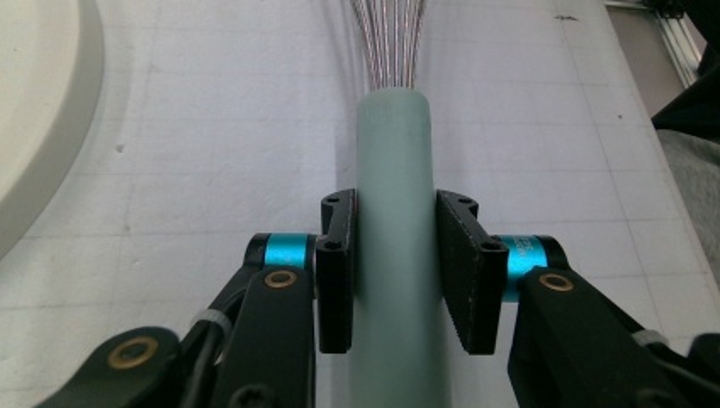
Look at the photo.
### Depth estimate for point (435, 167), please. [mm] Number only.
128

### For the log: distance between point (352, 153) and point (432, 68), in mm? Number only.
50

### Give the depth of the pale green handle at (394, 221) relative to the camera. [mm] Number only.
81

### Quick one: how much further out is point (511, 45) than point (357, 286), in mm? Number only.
72

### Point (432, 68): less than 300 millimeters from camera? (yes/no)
yes

